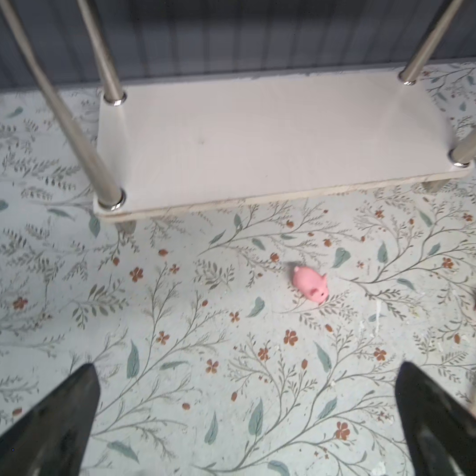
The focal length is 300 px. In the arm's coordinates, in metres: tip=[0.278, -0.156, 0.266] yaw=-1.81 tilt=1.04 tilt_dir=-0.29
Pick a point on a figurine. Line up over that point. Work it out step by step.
Figurine: pixel (309, 282)
Where the gripper would land: (225, 405)
Gap right in the image: about 0.096 m
Gap up in the image: about 0.115 m
Image right, in the arm's axes = (cos(yaw), sin(yaw)) = (cos(-1.81), sin(-1.81)) = (-0.237, -0.972)
Image up, in the arm's axes = (-sin(yaw), cos(yaw)) = (0.972, -0.237)
Move = gap right * image right + gap up * image up = 0.096 * (-0.237, -0.972) + 0.115 * (0.972, -0.237) = (0.089, -0.121) m
New position = tip + move = (0.278, -0.156) + (0.089, -0.121) = (0.367, -0.277) m
Length of the move = sqrt(0.089^2 + (-0.121)^2) = 0.150 m
Lined up before moving (within 0.02 m)? 0.150 >= 0.02, so no
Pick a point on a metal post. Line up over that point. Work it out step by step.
Metal post: pixel (110, 195)
Where the gripper would land: (225, 405)
Gap right in the image: about -0.129 m
Gap up in the image: about 0.178 m
Image right, in the arm's axes = (cos(yaw), sin(yaw)) = (cos(-1.81), sin(-1.81)) = (-0.237, -0.972)
Image up, in the arm's axes = (-sin(yaw), cos(yaw)) = (0.972, -0.237)
Move = gap right * image right + gap up * image up = -0.129 * (-0.237, -0.972) + 0.178 * (0.972, -0.237) = (0.204, 0.083) m
New position = tip + move = (0.278, -0.156) + (0.204, 0.083) = (0.482, -0.073) m
Length of the move = sqrt(0.204^2 + 0.083^2) = 0.220 m
Lined up before moving (within 0.02 m)? 0.220 >= 0.02, so no
